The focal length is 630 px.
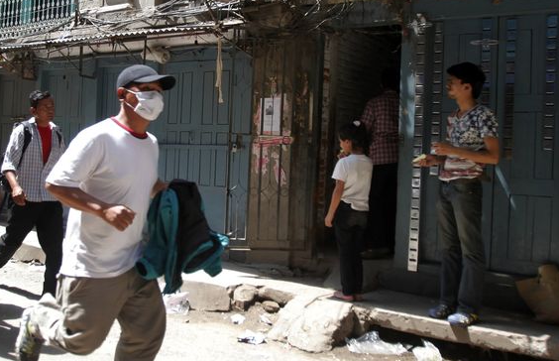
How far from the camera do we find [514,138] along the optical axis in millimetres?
5681

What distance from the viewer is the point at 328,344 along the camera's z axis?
5.01 metres

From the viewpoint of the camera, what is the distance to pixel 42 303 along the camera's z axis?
3.33m

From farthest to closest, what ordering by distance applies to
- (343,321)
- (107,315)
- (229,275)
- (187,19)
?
(187,19) → (229,275) → (343,321) → (107,315)

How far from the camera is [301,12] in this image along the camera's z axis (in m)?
6.49

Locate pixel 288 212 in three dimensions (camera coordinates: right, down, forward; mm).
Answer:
(87, 351, 7143)

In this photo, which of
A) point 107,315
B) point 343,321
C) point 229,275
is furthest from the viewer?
point 229,275

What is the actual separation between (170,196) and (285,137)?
157 inches

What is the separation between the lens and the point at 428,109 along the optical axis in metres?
6.02

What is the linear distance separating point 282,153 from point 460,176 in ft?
8.63

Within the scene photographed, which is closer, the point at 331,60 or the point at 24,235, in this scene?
the point at 24,235

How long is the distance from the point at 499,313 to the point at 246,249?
284 centimetres

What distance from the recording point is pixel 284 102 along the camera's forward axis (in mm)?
7101

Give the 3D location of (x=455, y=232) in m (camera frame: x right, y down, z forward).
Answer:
(1.36, 0.40, 5.10)

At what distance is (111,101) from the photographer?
350 inches

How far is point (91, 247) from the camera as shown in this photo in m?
3.02

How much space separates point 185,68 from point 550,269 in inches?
191

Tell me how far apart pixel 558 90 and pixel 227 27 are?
329 cm

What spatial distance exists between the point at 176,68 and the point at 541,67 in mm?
4439

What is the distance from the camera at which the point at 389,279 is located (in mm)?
6266

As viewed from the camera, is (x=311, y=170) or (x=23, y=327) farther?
(x=311, y=170)

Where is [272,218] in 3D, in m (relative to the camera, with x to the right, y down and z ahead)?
(-0.10, 0.42, 7.21)

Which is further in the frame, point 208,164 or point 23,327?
point 208,164
